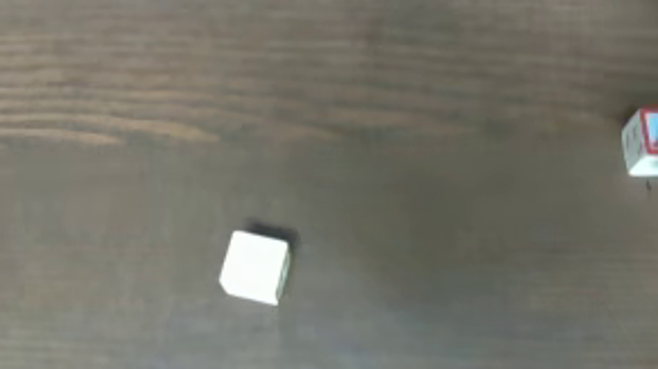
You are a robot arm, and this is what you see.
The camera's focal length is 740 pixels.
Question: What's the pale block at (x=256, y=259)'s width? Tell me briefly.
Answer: About 3.3 cm across.

